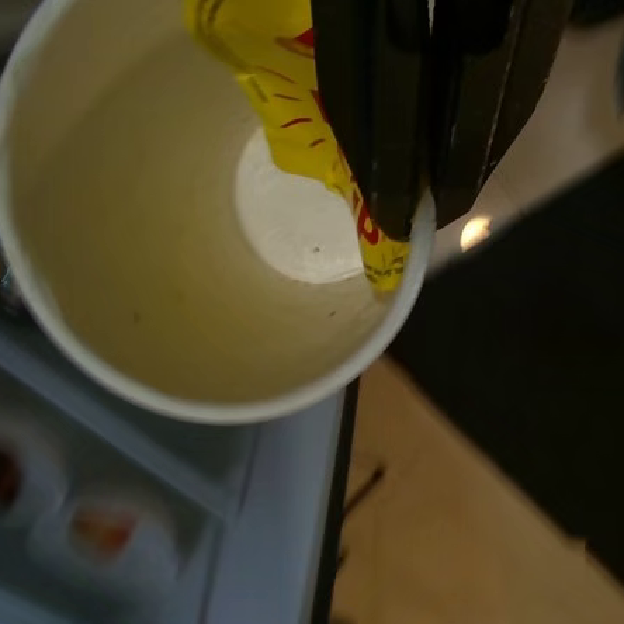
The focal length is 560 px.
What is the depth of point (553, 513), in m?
0.96
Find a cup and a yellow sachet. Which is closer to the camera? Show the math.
Cup: at (156, 286), depth ≈ 13.3 cm
Yellow sachet: at (248, 6), depth ≈ 10.0 cm
Comparison: 10.0 < 13.3
Closer: yellow sachet
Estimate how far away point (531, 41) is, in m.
0.07
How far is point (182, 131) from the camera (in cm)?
14.0
